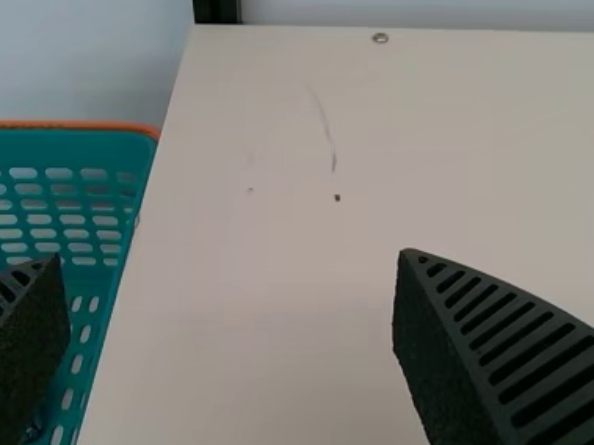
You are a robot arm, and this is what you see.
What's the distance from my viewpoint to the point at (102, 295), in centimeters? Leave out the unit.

64.0

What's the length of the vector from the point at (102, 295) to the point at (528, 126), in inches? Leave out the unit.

17.4

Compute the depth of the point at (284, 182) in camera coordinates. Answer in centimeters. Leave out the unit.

41.8

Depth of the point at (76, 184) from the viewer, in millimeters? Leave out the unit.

572

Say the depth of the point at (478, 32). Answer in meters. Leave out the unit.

0.561

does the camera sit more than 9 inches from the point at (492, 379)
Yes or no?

no

